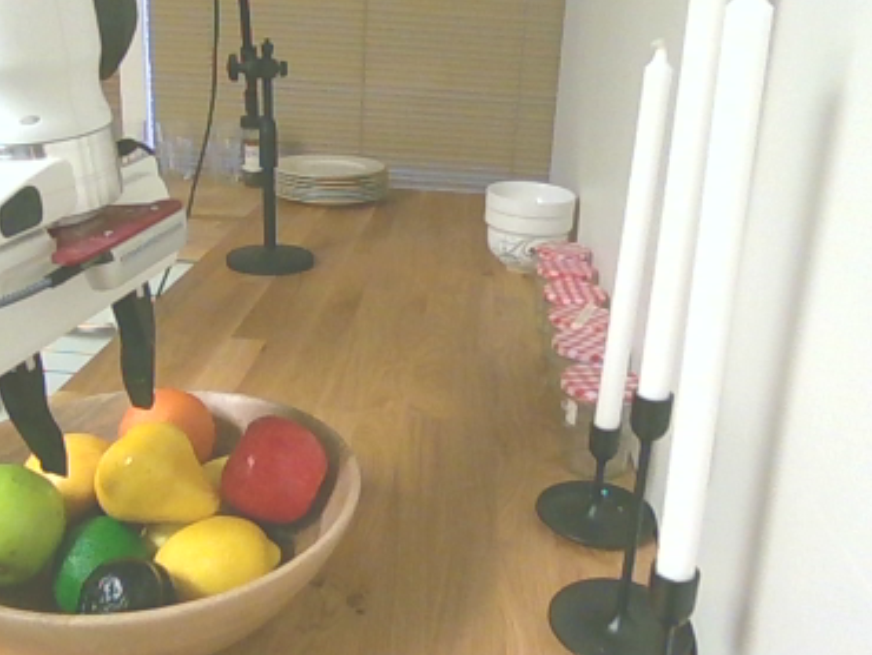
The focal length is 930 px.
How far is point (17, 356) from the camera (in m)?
0.553
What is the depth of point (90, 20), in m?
0.526
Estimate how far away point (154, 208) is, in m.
0.639
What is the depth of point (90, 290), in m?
0.592
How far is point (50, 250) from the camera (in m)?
0.559
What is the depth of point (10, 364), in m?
0.550
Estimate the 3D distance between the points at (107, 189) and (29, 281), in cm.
7.0
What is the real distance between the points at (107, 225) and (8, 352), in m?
0.108
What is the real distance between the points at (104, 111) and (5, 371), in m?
0.166
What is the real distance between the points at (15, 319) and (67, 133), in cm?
11.2
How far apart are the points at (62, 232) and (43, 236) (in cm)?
2.0
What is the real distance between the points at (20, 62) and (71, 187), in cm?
7.4
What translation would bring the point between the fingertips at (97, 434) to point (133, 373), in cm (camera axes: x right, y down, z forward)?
1.9, -4.1, 2.0
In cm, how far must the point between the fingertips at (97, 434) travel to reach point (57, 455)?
5.0
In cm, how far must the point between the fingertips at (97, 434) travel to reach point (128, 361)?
5.5
